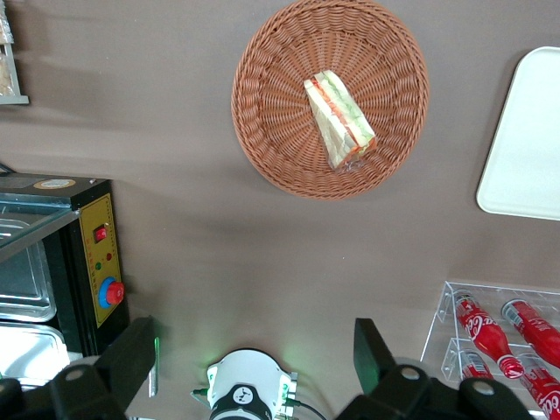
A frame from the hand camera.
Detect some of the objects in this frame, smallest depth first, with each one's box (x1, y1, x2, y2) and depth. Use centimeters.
wrapped sandwich: [304, 70, 376, 170]; 45.9 cm
brown wicker basket: [232, 0, 429, 200]; 52.2 cm
red soda bottle: [454, 290, 524, 379]; 55.3 cm
red soda bottle: [501, 299, 560, 368]; 56.0 cm
red soda bottle: [459, 350, 494, 379]; 57.4 cm
white tray: [477, 47, 560, 220]; 57.7 cm
clear acrylic bin: [421, 282, 560, 419]; 69.7 cm

